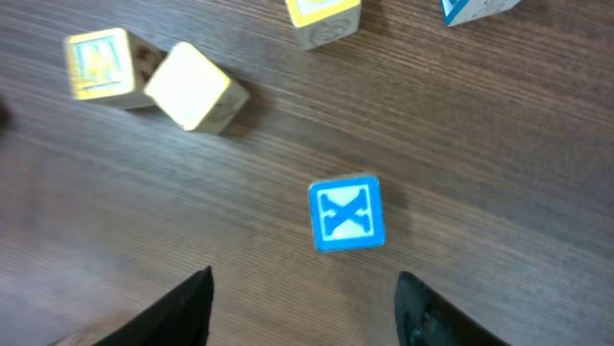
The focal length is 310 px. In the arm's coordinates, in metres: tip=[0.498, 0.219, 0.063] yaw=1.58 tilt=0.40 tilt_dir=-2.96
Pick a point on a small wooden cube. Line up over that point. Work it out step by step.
Small wooden cube: at (324, 18)
Spot straight below the gripper: (310, 249)
Gap right in the image: about 0.005 m
Gap up in the image: about 0.098 m
Image right, in the arm's axes = (cos(yaw), sin(yaw)) = (cos(1.58), sin(1.58)) = (-0.009, 1.000)
Image up, in the arm's axes = (-sin(yaw), cos(yaw)) = (-1.000, -0.009)
Move = gap right * image right + gap up * image up = 0.005 * (-0.009, 1.000) + 0.098 * (-1.000, -0.009) = (-0.098, 0.004) m
Goal = tip + move = (0.498, 0.219) + (-0.098, 0.004) = (0.400, 0.223) m
Distance to move = sqrt((-0.098)^2 + 0.004^2) = 0.098 m
Lined up already (within 0.02 m)? 0.098 >= 0.02, so no
